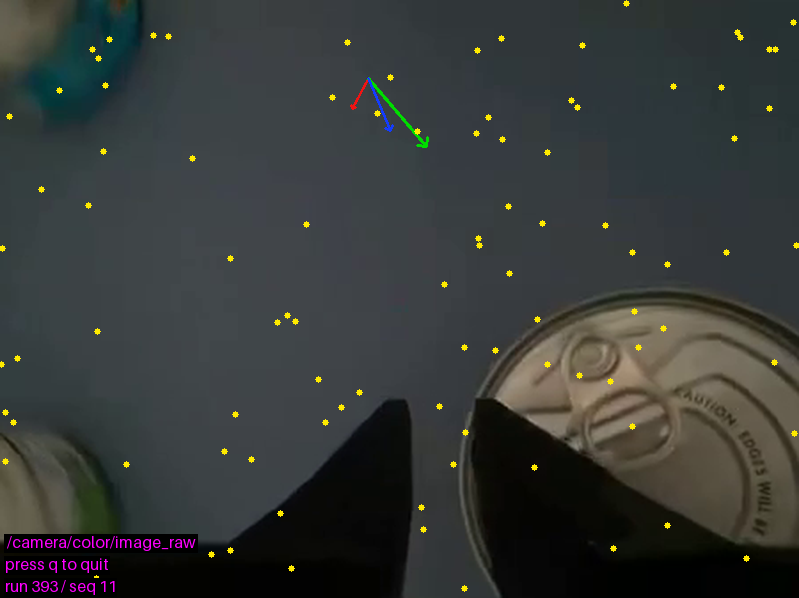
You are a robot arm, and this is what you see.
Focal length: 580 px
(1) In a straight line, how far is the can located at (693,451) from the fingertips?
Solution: Approx. 0.055 metres
